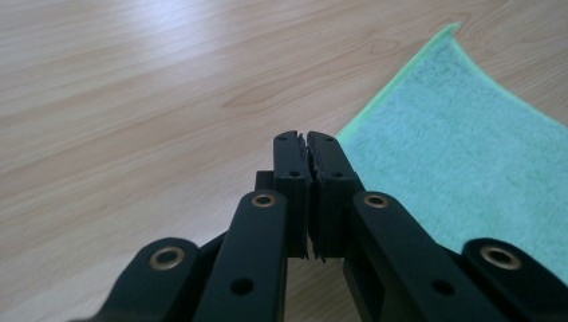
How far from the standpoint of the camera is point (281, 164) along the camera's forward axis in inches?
3.76

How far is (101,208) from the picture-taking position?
0.142 meters

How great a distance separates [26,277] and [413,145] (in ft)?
0.697

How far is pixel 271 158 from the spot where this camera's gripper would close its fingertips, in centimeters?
6.2

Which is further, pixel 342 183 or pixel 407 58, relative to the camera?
pixel 407 58

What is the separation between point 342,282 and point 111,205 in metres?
0.119

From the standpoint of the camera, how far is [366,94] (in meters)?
0.203

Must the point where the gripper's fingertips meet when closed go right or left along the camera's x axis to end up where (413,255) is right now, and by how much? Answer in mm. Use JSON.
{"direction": "right", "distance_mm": 22}

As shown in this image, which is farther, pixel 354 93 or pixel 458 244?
pixel 354 93

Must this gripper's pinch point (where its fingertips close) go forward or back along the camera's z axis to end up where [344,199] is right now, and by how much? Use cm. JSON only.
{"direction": "back", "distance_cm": 2.1}

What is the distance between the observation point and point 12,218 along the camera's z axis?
134mm

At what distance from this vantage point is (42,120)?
0.160 meters

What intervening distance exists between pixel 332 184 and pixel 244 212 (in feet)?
0.091

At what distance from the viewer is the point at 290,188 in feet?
0.288

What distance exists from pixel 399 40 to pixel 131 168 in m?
0.220

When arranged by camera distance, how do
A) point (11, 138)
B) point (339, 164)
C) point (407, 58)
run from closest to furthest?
1. point (339, 164)
2. point (11, 138)
3. point (407, 58)

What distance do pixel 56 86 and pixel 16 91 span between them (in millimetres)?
20

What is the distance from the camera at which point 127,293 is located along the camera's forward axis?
0.173 ft

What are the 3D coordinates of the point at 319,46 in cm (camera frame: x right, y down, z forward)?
(2.7, -8.7, 22.0)

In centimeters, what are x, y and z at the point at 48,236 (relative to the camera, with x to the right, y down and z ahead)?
(-10.8, 3.5, 13.3)

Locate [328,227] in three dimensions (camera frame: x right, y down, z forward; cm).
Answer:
(1.3, 2.0, 8.8)

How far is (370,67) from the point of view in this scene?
216 mm

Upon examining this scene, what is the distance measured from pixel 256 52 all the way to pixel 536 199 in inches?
8.11

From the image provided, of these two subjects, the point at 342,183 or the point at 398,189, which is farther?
the point at 398,189

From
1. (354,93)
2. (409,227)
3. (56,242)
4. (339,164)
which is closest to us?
(409,227)

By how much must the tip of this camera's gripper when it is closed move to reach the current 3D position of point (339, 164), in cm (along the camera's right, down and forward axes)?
(1.3, 0.6, -1.3)

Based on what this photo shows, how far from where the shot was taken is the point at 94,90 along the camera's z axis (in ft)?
0.571
